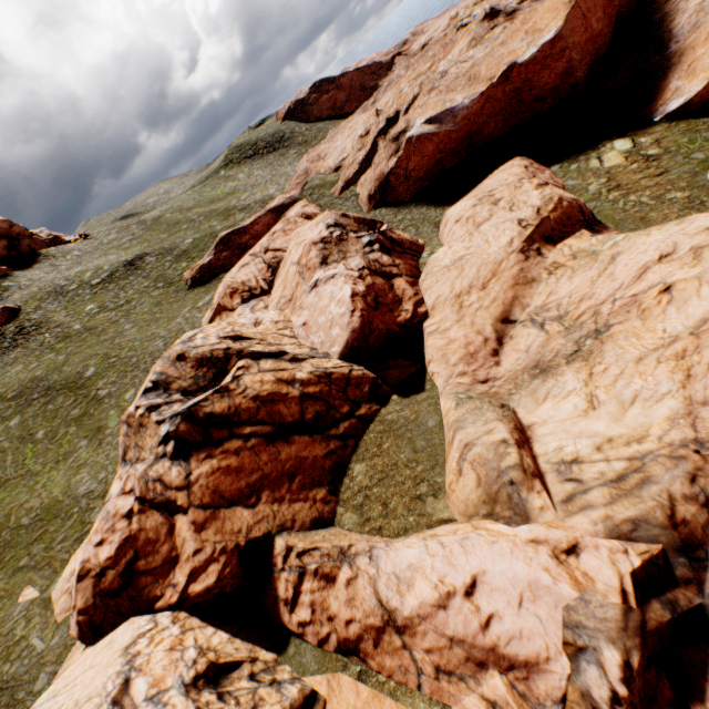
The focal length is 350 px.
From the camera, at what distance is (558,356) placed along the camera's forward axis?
17.0 m

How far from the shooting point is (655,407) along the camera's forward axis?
1308cm

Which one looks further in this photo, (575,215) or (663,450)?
(575,215)

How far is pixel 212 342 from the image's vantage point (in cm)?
2108

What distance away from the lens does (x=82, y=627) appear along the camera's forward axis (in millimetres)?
13789

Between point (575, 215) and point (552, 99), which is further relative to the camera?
point (552, 99)

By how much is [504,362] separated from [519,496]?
7912 millimetres

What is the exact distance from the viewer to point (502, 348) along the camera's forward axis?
19516 mm

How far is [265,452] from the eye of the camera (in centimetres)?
1728

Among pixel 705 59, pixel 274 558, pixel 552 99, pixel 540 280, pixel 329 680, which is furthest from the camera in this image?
pixel 552 99

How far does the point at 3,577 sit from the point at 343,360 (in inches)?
896

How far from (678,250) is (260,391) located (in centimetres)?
1953

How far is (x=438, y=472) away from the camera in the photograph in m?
16.7

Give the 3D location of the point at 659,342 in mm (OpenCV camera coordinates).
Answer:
(12013, -458, 13953)

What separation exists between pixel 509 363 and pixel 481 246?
377 inches

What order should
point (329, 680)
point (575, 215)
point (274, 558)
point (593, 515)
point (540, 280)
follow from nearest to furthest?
point (593, 515)
point (329, 680)
point (274, 558)
point (540, 280)
point (575, 215)

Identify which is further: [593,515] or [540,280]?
[540,280]

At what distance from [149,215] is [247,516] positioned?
64.9 m

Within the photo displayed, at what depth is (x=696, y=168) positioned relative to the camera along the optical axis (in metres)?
25.3

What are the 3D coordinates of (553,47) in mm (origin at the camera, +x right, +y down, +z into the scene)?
(18336, -28346, 32688)

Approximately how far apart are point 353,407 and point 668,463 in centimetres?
1327

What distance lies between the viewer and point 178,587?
47.4ft

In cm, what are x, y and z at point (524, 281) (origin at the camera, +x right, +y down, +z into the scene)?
(1022, -436, 2130)
